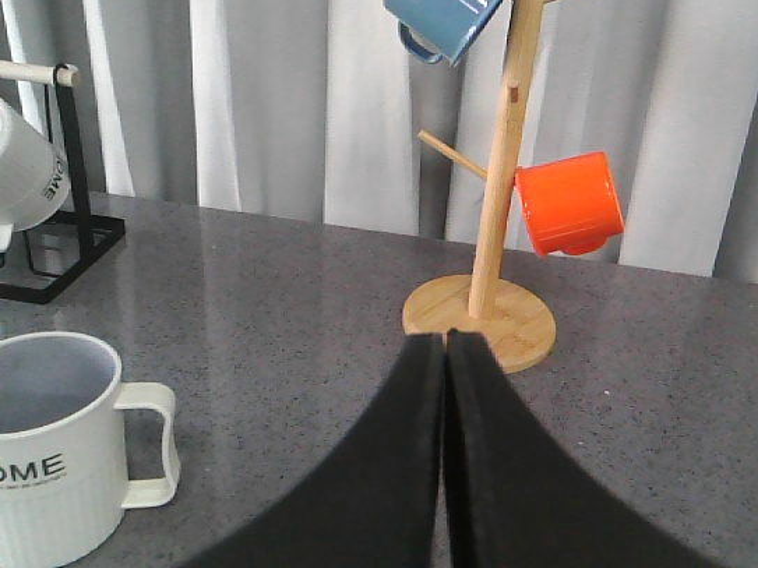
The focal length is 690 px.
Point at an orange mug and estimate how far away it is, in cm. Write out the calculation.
Position in the image: (568, 198)
Edges: (558, 160), (581, 253)
Size in pixels = sqrt((581 - 558)^2 + (253 - 160)^2) = 96 px
True size: about 7.3 cm
Depth = focal length * true size / size in pixels = 690 * 7.3 / 96 = 52.5 cm
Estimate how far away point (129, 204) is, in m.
0.723
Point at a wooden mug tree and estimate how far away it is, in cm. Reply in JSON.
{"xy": [479, 302], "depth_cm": 57.4}
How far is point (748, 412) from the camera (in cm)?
52.5
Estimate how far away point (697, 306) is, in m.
0.653
